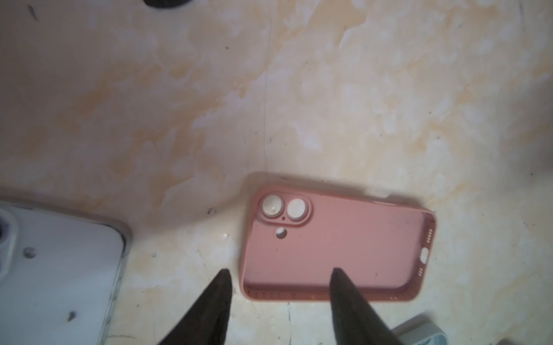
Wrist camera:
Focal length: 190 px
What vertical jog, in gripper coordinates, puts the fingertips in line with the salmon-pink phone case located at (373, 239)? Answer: down: 2.8 centimetres
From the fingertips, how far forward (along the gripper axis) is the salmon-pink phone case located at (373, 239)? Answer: 5.4 centimetres
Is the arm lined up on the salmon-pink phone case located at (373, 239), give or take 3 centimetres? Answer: no
